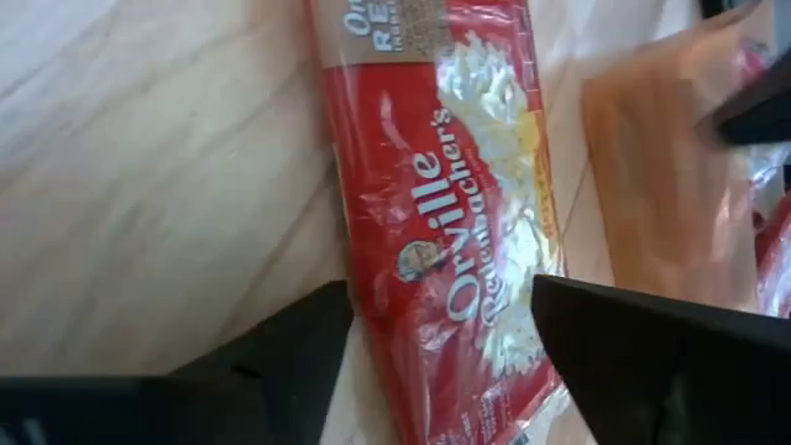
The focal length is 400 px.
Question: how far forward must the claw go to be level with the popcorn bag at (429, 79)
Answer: 1.2 inches or so.

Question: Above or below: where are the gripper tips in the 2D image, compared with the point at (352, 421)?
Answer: The gripper tips appear above the point at (352, 421) in the 2D image.

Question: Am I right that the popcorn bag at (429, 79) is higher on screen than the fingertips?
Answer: Yes.

